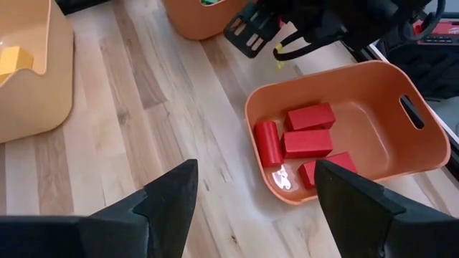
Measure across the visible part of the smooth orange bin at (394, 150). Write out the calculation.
True size ≈ 13.9 cm
Edges: (331, 70), (357, 169)
Size in pixels = √((357 - 331)² + (169 - 70)²) = 102 px
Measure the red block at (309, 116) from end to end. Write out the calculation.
True size ≈ 6.7 cm
Edges: (286, 118), (334, 115)
Size in pixels = √((334 - 286)² + (118 - 115)²) = 48 px
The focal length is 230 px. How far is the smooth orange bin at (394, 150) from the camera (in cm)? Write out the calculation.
Depth = focal length · true size / size in pixels = 230 · 13.9 / 102 = 31.3 cm
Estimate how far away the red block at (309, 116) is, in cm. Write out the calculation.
Depth = focal length · true size / size in pixels = 230 · 6.7 / 48 = 32.1 cm
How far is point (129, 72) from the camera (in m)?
0.409
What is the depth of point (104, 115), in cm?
37.7
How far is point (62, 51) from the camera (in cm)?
38.5
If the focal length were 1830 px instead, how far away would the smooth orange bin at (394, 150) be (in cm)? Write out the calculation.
Depth = focal length · true size / size in pixels = 1830 · 13.9 / 102 = 249.4 cm
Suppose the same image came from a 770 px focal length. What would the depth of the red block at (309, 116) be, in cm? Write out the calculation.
Depth = focal length · true size / size in pixels = 770 · 6.7 / 48 = 107.5 cm
